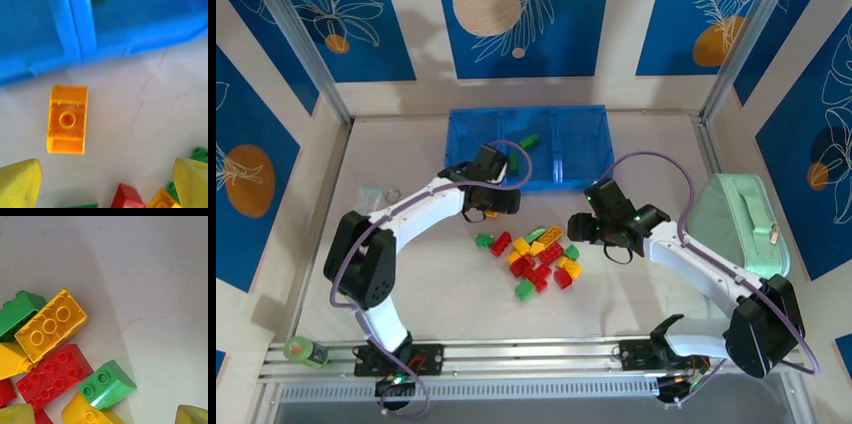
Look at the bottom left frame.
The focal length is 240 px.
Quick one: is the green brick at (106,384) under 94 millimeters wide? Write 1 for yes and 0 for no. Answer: 1
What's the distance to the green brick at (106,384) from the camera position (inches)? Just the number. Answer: 7.2
